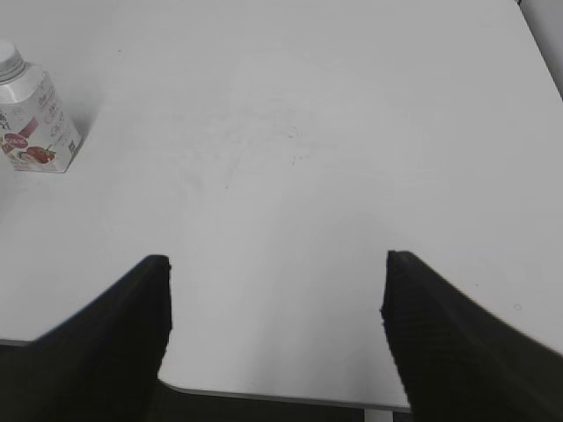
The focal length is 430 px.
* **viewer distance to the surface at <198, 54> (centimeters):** 57
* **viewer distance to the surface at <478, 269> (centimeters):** 38
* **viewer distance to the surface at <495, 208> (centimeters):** 42
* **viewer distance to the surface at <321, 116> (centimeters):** 50
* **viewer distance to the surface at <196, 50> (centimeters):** 57
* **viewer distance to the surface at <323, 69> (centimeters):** 55
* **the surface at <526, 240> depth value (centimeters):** 40
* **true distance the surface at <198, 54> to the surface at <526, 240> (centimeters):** 43
